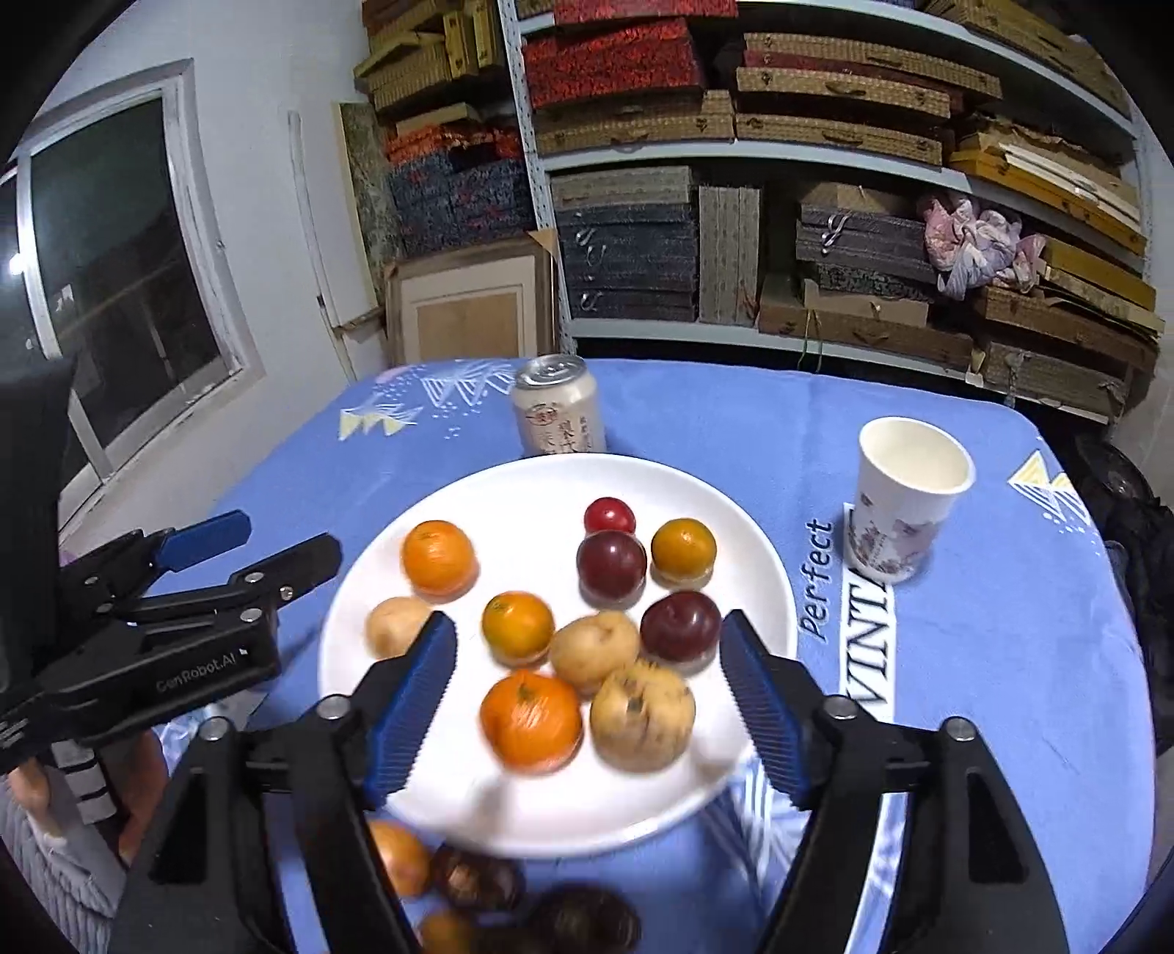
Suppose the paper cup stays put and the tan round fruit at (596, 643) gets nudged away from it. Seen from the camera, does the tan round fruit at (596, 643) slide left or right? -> Left.
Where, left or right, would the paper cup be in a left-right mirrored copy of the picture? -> Left.
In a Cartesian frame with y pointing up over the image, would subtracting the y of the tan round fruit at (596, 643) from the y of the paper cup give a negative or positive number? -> Positive.
